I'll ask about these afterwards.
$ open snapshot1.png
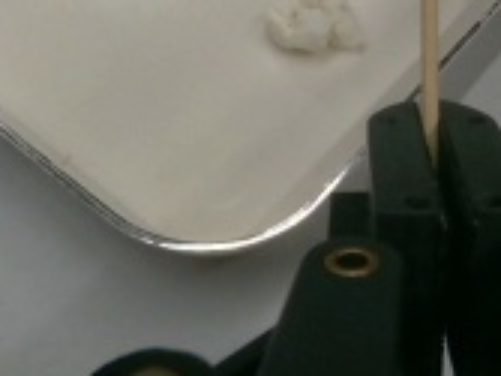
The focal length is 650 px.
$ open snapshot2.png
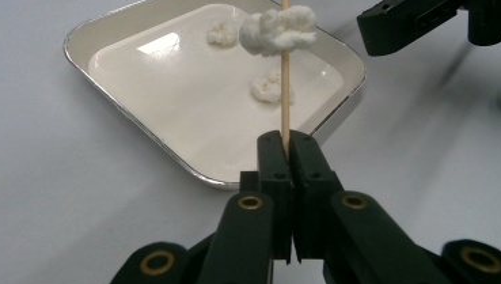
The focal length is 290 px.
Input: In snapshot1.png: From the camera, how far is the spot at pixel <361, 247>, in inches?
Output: 2.8 inches
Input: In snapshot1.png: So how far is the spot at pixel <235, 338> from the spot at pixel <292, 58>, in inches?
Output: 3.1 inches
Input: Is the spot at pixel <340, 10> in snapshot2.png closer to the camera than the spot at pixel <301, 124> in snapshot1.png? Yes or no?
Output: no
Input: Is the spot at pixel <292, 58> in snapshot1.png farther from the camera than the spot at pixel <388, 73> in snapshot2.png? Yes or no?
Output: no
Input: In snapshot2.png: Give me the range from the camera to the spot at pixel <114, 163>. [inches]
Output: 5.7 inches
